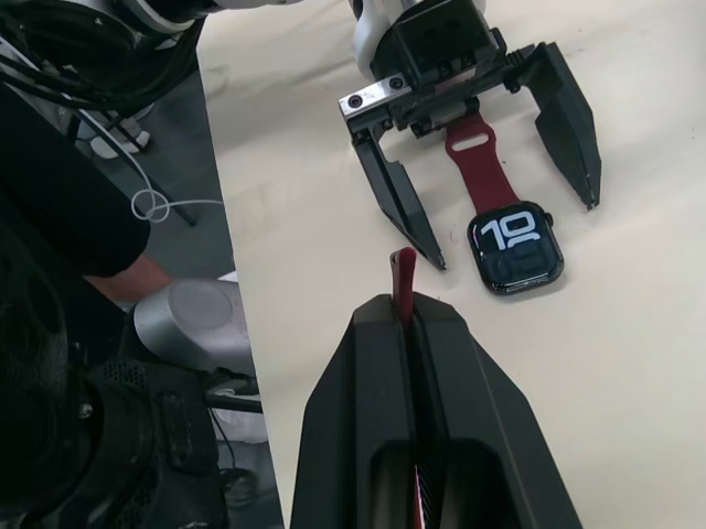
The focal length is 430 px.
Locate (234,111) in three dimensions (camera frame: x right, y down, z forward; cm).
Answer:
(-8.4, -10.6, 30.8)

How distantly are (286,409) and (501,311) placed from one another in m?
0.10

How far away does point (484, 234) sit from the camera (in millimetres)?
187

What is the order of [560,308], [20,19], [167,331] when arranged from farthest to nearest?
[167,331]
[20,19]
[560,308]

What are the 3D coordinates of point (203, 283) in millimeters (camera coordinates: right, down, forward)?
(-138, 21, 403)

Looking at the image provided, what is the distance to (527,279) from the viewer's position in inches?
6.91

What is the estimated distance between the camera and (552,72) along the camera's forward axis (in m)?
0.19

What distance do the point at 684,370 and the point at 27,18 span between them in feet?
1.15

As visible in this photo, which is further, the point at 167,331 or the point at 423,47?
the point at 167,331

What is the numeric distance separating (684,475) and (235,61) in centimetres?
36.6

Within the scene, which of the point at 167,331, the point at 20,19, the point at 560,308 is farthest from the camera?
the point at 167,331

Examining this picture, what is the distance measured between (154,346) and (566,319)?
31.3 cm

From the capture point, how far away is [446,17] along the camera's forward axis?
0.18 metres

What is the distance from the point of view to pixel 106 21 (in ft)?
0.79

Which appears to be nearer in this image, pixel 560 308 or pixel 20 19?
pixel 560 308

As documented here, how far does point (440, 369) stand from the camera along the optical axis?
2.61 inches

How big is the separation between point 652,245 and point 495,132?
0.09 metres

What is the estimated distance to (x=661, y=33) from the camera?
0.23 meters

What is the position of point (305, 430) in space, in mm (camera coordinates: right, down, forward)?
(-7, 25, 64)

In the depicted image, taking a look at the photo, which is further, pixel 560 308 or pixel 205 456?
pixel 205 456

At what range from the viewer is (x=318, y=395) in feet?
0.22

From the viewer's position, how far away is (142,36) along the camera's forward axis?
257 millimetres

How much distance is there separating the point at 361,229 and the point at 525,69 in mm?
109
